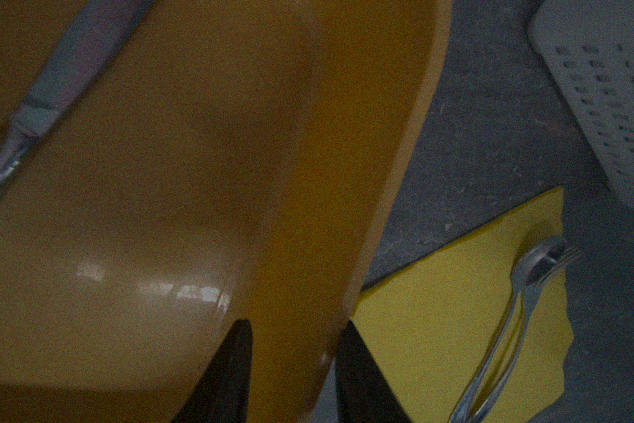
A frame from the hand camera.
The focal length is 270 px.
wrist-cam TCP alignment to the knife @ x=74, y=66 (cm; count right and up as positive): (-8.0, 7.9)
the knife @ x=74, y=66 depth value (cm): 10.2
